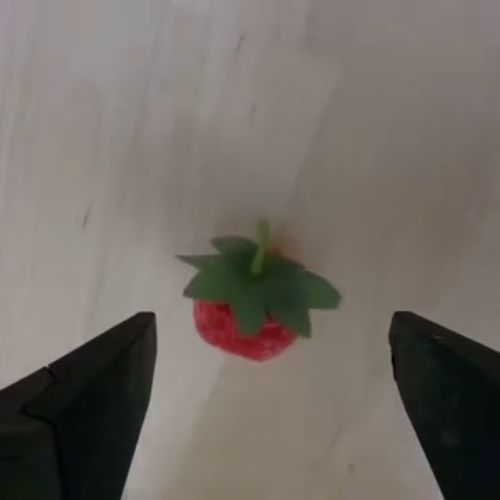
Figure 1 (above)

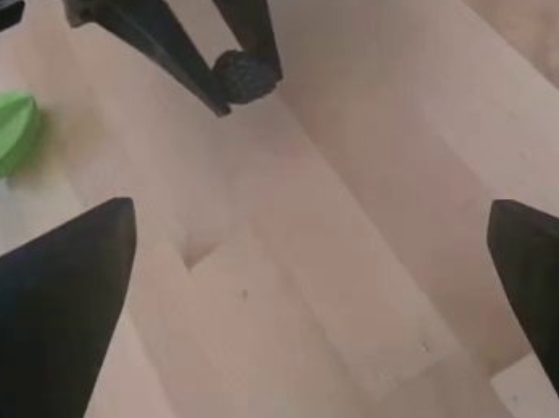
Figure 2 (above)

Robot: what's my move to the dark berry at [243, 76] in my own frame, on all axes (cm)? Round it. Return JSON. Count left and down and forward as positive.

{"left_cm": 2, "down_cm": 0, "forward_cm": 12}

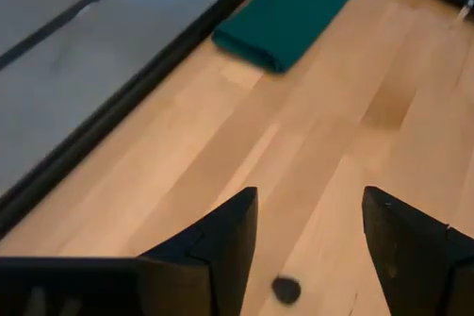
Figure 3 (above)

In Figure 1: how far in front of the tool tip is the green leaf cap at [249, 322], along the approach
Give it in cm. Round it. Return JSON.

{"result_cm": 1}

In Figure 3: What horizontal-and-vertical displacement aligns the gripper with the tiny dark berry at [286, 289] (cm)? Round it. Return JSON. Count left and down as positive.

{"left_cm": 1, "down_cm": 16}

